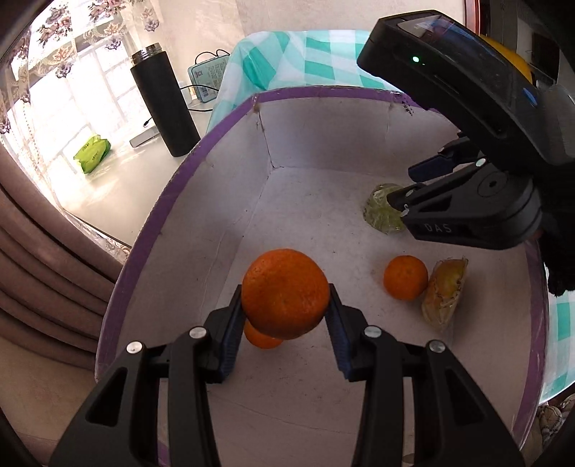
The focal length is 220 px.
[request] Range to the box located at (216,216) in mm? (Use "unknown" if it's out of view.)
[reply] About 207 mm from the camera.
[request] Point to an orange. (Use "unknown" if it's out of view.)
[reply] (286,287)
